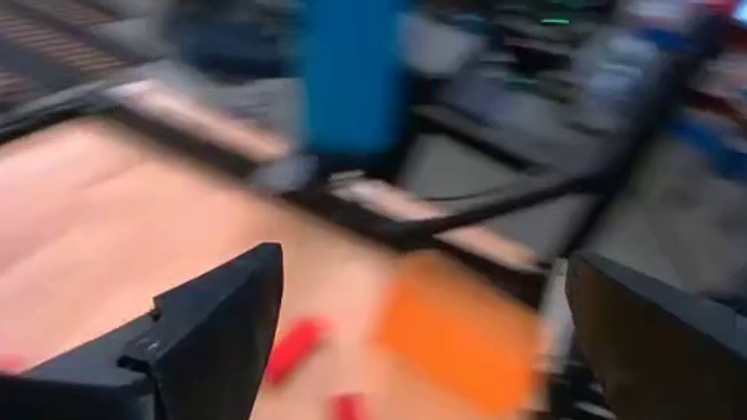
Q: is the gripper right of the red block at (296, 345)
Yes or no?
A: Yes.
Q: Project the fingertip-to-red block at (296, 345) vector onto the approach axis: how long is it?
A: 33.0 centimeters.
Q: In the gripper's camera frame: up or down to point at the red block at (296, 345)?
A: Down.
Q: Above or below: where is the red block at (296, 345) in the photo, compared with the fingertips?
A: Below.
